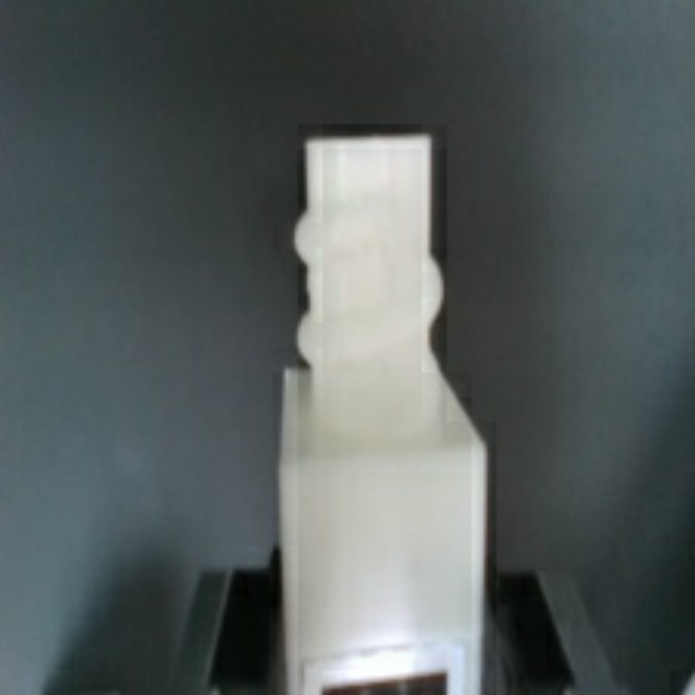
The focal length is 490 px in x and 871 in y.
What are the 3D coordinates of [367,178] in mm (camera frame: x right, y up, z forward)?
(2, 13, 71)

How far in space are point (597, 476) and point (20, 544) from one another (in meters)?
0.128

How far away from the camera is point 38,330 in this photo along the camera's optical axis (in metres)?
0.104

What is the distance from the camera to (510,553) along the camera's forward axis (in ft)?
0.356

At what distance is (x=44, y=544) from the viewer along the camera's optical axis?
0.364 feet

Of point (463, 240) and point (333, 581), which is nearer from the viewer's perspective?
point (333, 581)

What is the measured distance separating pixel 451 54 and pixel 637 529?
0.230ft

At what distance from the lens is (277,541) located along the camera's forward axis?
0.109m

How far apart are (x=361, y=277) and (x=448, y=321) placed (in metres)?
0.035

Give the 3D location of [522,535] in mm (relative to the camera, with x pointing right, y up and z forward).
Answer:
(37, -24, 108)

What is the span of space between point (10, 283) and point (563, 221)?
0.374ft

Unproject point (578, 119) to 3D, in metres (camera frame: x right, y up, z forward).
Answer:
(0.044, 0.024, 0.096)

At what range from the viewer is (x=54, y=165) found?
99 millimetres

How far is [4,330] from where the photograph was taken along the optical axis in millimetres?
104

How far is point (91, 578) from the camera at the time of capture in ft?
0.366

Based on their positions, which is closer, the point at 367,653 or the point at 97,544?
the point at 367,653

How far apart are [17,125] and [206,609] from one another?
70 millimetres

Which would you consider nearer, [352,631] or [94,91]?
[352,631]

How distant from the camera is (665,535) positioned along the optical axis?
4.22 inches

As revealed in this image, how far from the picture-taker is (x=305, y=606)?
70 millimetres
